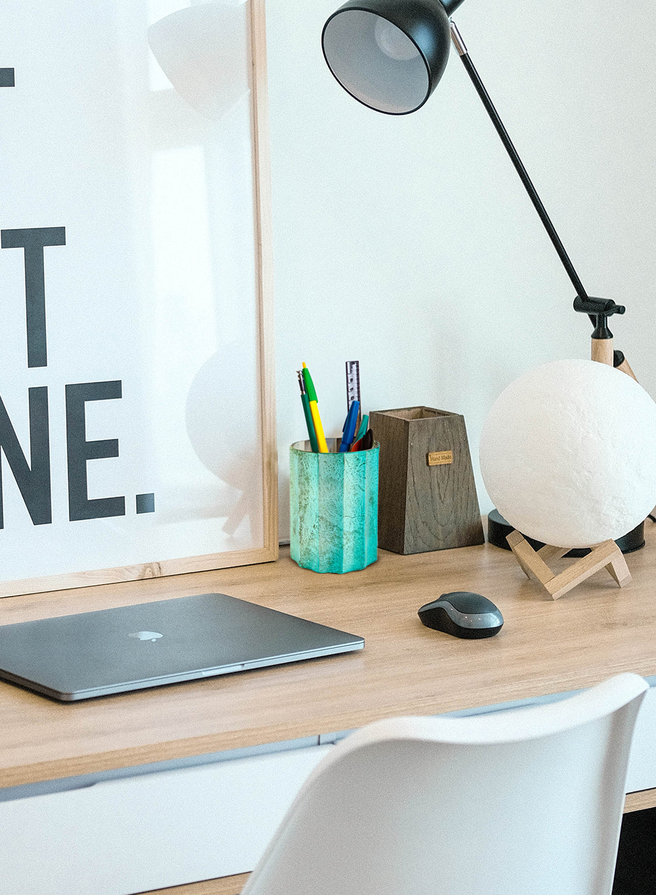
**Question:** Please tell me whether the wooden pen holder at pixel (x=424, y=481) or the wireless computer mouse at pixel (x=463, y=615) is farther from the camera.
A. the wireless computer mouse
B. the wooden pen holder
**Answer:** B.

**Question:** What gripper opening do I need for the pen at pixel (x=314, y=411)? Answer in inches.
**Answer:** 0.3 in

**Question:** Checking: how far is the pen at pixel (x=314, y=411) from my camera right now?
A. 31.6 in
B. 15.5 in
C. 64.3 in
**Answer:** C.

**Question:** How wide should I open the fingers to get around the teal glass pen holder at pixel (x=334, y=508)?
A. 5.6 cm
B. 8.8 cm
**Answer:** B.

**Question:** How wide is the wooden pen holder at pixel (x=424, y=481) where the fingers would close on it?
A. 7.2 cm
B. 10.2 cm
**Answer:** B.

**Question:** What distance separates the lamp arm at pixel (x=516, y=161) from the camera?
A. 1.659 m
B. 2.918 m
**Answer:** A.

